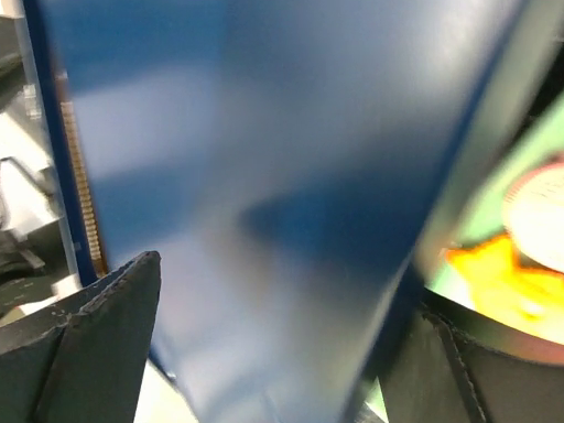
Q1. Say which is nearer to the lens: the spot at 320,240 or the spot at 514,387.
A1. spot at 514,387

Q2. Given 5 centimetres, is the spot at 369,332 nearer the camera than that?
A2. no

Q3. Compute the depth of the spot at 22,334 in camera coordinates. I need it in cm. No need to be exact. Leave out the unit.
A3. 8

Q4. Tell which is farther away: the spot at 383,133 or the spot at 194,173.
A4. spot at 194,173

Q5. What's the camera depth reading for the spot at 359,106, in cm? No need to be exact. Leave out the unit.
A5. 9

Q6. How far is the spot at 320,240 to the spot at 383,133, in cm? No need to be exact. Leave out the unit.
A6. 4

